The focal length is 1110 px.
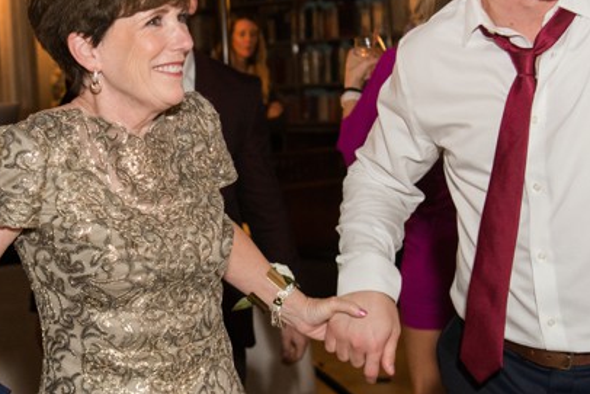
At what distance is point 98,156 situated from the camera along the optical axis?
2.10 m

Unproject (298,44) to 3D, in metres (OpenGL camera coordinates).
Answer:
(0.03, 1.55, -11.38)

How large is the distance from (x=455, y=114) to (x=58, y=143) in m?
0.74

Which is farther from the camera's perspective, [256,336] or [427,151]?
[256,336]

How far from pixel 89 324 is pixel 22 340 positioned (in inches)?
83.9

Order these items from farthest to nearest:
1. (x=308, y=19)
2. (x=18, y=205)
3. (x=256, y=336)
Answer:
(x=308, y=19) → (x=256, y=336) → (x=18, y=205)

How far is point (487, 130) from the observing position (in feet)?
6.85

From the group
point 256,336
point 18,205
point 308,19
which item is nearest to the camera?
point 18,205

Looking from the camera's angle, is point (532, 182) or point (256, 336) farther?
point (256, 336)

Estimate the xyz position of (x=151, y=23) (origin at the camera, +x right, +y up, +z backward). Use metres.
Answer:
(-0.28, 0.33, -2.13)

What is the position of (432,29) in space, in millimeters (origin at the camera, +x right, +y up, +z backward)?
(258, 319, -2167)

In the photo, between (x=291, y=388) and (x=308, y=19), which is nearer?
(x=291, y=388)

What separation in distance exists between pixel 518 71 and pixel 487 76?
0.07 m

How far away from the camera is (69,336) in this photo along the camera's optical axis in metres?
2.07

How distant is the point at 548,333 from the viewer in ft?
6.61

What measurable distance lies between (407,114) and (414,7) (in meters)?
1.07

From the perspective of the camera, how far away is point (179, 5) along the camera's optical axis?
2.17 m

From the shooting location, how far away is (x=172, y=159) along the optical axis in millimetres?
2202

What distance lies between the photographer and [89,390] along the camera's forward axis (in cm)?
204

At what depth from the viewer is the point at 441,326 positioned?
129 inches

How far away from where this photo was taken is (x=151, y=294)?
6.77ft

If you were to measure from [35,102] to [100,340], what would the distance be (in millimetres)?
5139

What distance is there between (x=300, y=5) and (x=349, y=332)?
9.54 m
